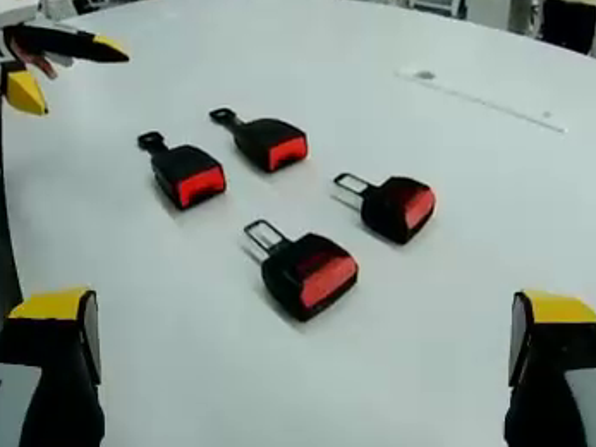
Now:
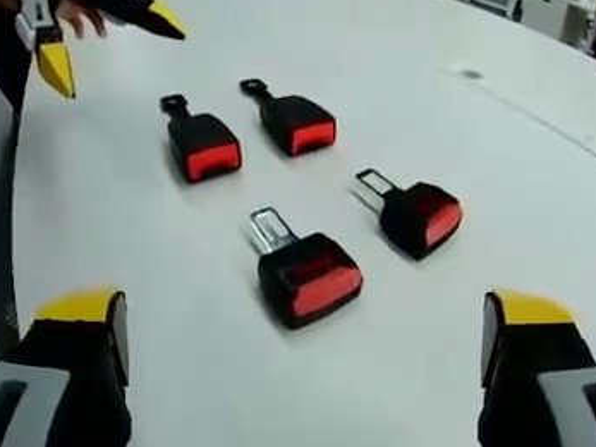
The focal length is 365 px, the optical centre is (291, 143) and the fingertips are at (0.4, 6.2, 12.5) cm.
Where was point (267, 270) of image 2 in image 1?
[270, 273]
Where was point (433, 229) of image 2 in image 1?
[411, 215]
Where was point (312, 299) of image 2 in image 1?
[317, 291]
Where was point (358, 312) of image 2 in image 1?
[357, 297]
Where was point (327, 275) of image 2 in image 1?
[326, 268]
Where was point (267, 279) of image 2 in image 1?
[271, 280]
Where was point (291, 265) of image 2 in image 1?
[292, 264]
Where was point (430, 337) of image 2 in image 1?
[427, 310]
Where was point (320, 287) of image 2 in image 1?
[322, 279]
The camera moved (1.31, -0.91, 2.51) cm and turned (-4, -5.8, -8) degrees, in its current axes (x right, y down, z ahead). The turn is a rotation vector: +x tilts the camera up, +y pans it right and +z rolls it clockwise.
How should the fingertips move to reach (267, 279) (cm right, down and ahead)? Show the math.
In image 1: (271, 280)
Lens distortion: small
With the camera's turn undone = (271, 280) rotated by (4, 5.8, 8) degrees = (291, 250)
Shift in y = 250 - 279 = -29 px
Pixels from centre = 250 - 143 = 107 px
Depth = (focal length * move down - pixels from centre * move ahead) / shift = (365 * (-0.91) - 107 * 2.51) / (-29) = (-332.15 - 268.57) / (-29) = -600.72 / (-29) = 20.7 cm
Right of the camera ~ -1.5 cm
Down from the camera ~ 8.1 cm
From the fingertips = (right, down, depth) - fingertips = (-1.5, 8.1, 20.7) - (0.4, 6.2, 12.5) = (-1.9, 1.9, 8.2) cm
Is that point where the fingertips would close? no
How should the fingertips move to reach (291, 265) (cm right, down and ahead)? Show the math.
In image 1: (292, 264)
Lens distortion: small
With the camera's turn undone = (292, 264) rotated by (4, 5.8, 8) degrees = (314, 238)
Shift in y = 238 - 265 = -27 px
Pixels from centre = 238 - 143 = 95 px
Depth = (focal length * move down - pixels from centre * move ahead) / shift = (365 * (-0.91) - 95 * 2.51) / (-27) = (-332.15 - 238.45) / (-27) = -570.6 / (-27) = 21.1 cm
Right of the camera ~ 0.0 cm
Down from the camera ~ 7.3 cm
From the fingertips = (right, down, depth) - fingertips = (0.0, 7.3, 21.1) - (0.4, 6.2, 12.5) = (-0.4, 1.1, 8.6) cm
Is that point where the fingertips would close? no
